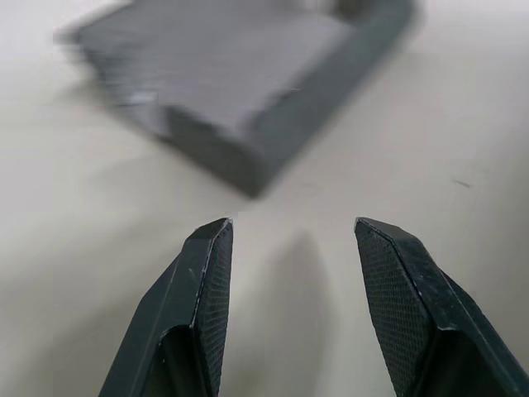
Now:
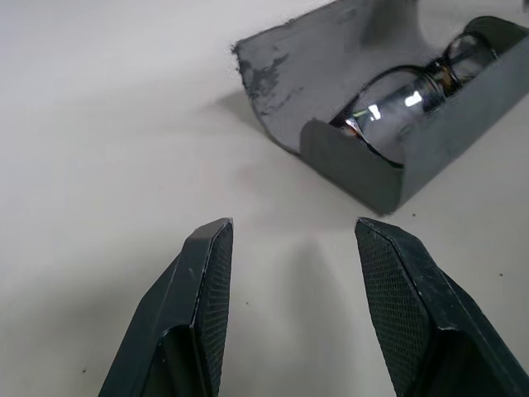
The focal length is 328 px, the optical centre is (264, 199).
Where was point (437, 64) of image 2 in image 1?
moved
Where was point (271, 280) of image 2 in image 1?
hidden
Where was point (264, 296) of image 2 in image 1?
hidden
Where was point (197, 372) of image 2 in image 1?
on the gripper
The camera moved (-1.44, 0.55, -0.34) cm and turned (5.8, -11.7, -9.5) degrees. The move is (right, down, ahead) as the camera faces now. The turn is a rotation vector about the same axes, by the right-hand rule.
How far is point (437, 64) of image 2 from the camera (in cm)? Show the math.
Match in image 1: it moved, so can't triangulate
Depth ≈ 18.3 cm
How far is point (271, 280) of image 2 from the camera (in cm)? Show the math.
Match in image 1: hidden, so can't triangulate
Depth ≈ 12.4 cm
